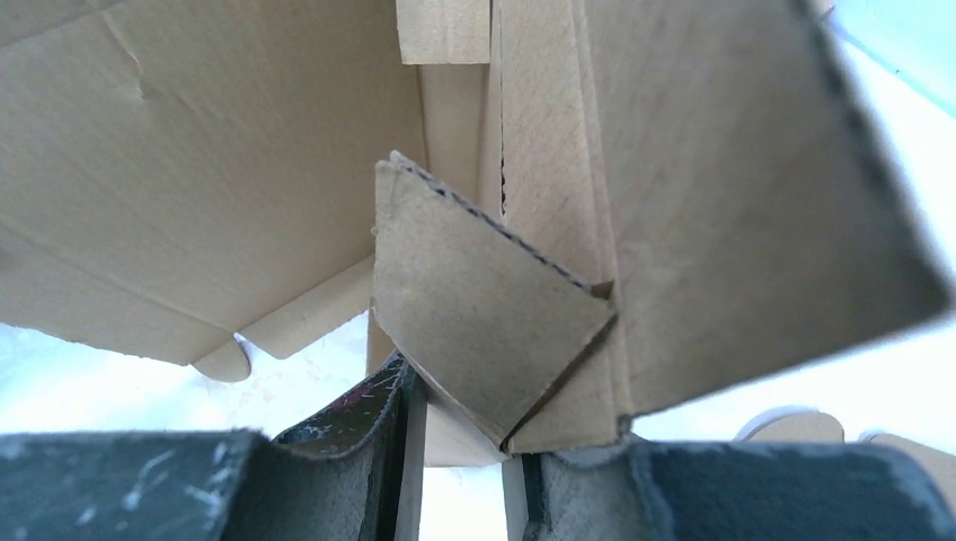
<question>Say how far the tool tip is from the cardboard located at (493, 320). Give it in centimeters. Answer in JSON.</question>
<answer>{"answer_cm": 7.8}</answer>
